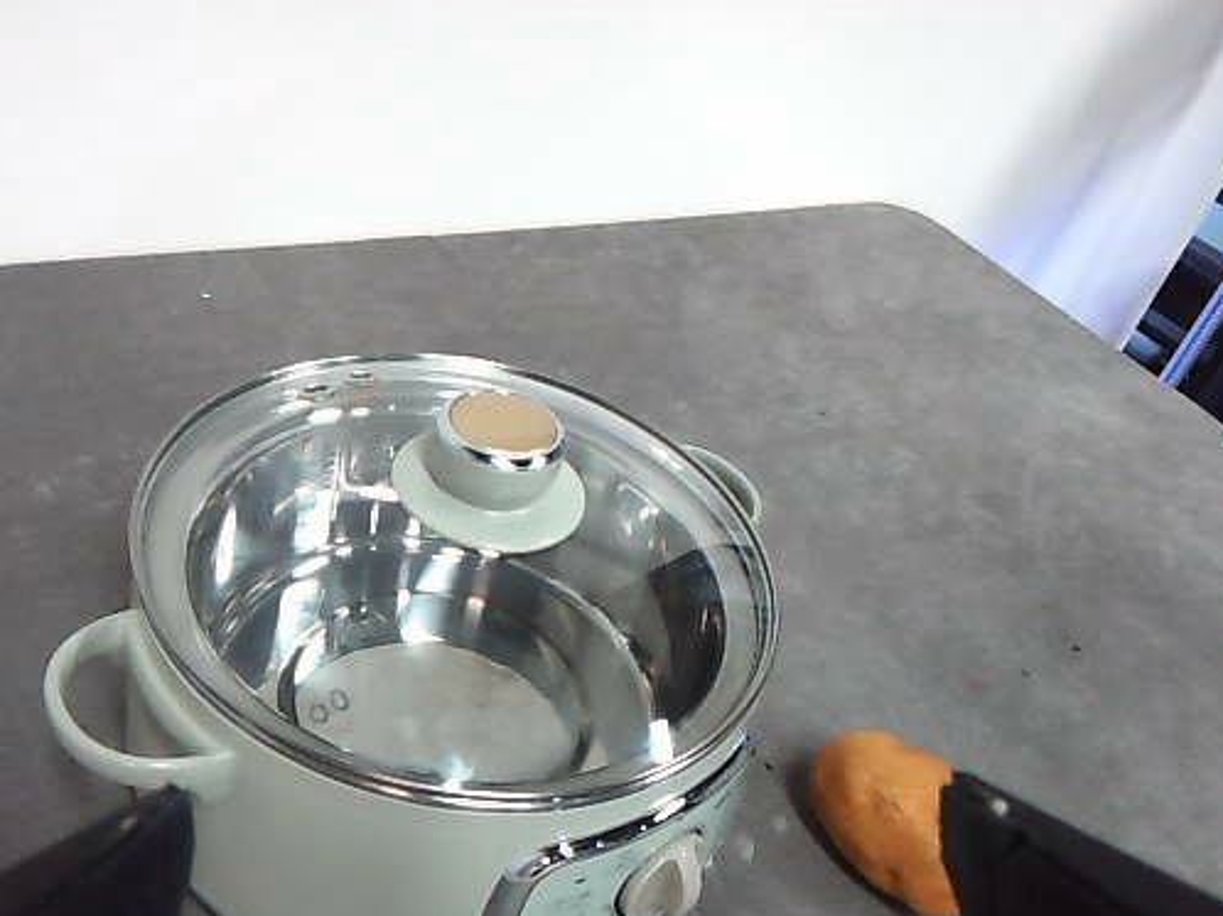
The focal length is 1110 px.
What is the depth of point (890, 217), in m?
1.11
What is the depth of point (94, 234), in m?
0.76
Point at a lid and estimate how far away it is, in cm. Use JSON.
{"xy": [455, 575], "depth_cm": 52.8}
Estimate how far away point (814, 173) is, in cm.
107.0
